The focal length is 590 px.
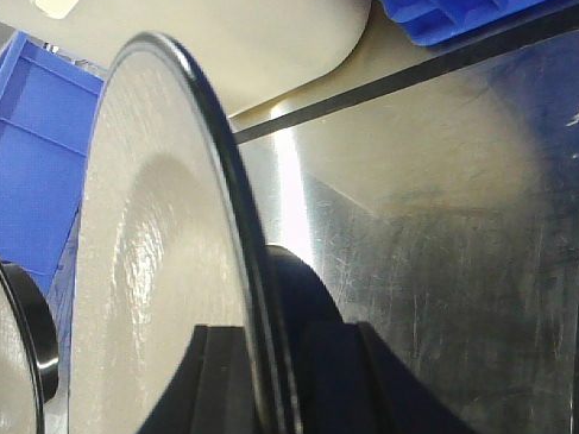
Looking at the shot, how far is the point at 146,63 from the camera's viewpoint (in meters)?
0.17

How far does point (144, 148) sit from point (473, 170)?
0.20 meters

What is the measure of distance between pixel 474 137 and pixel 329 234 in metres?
0.12

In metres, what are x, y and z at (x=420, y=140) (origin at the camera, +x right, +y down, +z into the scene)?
(0.082, -0.048, 0.369)

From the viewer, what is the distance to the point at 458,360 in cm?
28.7

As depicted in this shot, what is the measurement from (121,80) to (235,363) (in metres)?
0.12

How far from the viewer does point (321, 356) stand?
0.10 meters

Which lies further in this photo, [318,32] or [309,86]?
[309,86]

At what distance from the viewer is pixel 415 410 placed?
86 millimetres

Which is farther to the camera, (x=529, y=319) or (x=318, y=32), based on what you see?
(x=318, y=32)

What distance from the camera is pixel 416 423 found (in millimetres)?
83

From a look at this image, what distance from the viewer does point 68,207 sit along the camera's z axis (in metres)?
0.87

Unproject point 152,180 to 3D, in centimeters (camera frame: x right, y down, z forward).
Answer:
(-4.8, -1.3, 20.3)

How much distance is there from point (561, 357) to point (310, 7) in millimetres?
287

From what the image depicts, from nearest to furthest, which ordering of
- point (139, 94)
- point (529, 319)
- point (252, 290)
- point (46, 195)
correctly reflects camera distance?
point (252, 290), point (139, 94), point (529, 319), point (46, 195)

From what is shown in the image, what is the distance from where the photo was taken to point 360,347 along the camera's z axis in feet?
0.35

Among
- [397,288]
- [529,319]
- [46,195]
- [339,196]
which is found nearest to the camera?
[529,319]

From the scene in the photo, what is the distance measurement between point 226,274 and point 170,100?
0.05 metres

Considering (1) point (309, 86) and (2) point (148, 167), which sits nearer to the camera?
(2) point (148, 167)

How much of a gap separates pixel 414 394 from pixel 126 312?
0.17m

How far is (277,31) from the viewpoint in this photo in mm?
436

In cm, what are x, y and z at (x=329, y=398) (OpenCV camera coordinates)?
(0.6, 2.8, 9.2)

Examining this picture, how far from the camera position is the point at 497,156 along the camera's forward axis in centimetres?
31.8
